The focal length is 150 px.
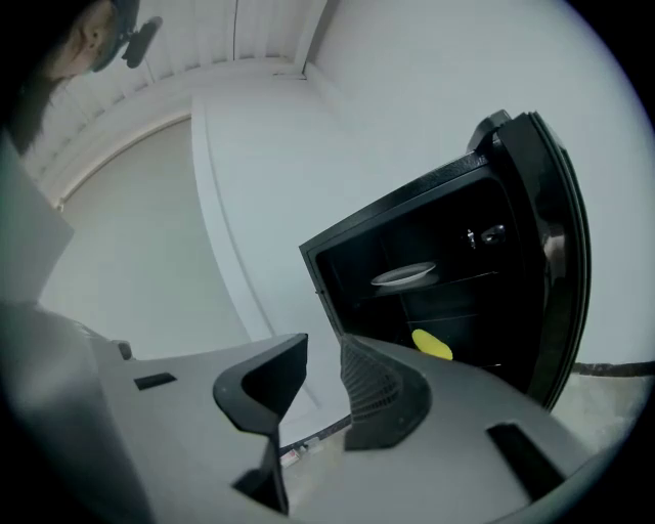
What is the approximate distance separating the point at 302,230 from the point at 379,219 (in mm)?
580

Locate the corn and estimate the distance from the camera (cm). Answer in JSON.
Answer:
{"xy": [432, 343], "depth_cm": 31.1}

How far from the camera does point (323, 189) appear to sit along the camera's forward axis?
81.2 centimetres

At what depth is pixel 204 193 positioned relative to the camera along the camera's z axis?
615 millimetres

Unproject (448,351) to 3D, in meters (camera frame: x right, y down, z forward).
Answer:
(0.270, 0.206, 0.264)

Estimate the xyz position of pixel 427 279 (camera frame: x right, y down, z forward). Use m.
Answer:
(0.220, 0.045, 0.309)

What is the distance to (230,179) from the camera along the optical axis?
2.191 ft

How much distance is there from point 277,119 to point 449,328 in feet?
4.70

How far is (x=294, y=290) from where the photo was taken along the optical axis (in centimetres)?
70.6

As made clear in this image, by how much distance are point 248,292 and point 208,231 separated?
0.34m

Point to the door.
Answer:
(559, 235)

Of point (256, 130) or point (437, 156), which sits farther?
point (256, 130)

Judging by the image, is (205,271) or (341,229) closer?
(341,229)

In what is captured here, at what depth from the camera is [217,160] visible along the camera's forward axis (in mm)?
652

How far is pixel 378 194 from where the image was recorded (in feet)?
3.00

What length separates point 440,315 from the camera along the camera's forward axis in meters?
0.45

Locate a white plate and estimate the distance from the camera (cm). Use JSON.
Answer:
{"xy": [401, 274], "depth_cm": 37.3}

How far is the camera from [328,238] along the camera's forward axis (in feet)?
0.92

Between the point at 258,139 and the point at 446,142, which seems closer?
the point at 446,142

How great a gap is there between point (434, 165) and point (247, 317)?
45.30 inches
